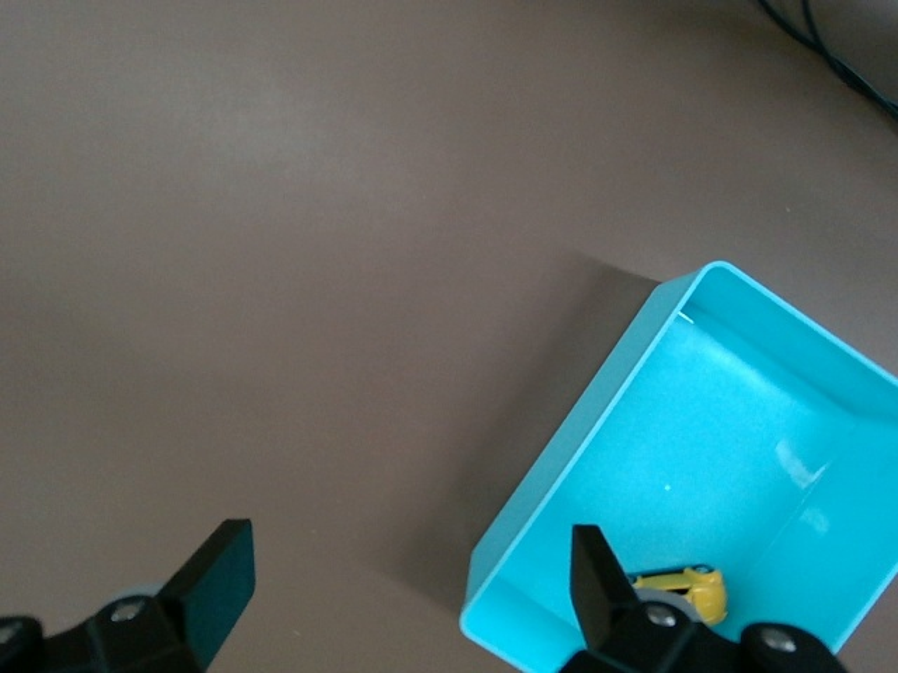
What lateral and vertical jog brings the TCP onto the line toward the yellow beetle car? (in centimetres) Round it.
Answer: right: 22, down: 18
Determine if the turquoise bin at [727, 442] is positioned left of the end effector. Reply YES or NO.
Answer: NO
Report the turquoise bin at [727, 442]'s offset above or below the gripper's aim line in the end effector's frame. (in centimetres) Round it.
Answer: down: 7
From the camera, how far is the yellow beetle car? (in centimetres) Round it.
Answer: 46
